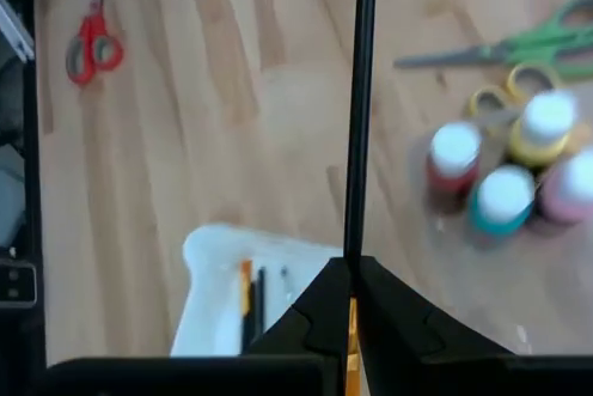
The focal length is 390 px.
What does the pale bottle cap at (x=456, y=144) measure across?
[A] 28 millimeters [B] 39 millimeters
A
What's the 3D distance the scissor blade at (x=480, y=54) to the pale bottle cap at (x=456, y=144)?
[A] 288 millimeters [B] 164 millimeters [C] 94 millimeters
B
